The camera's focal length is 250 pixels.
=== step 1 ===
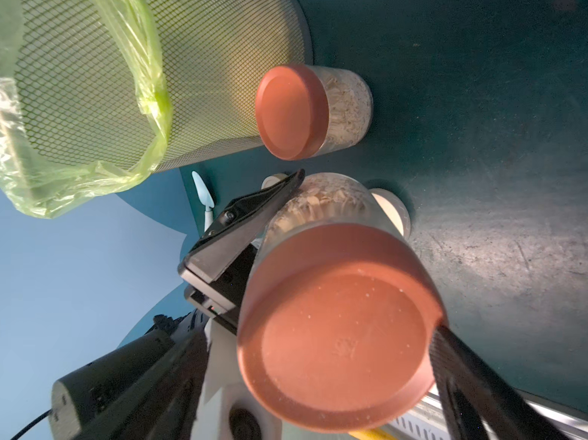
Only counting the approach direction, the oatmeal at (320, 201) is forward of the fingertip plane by 5.1 cm.
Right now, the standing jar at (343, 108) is 20.3 cm from the gripper tips.
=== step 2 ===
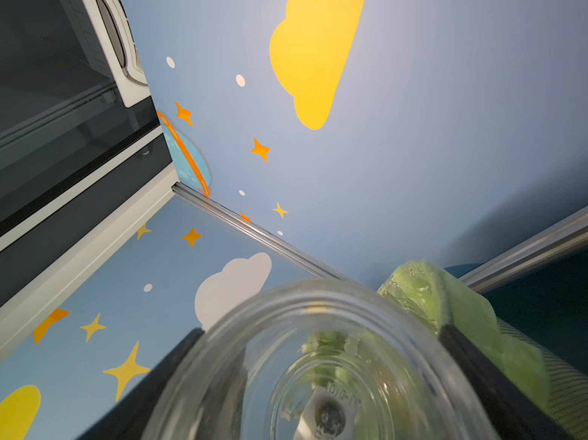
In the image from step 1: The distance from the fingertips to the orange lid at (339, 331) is 1.0 cm.
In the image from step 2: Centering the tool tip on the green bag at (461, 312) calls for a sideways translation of 12.2 cm to the right.
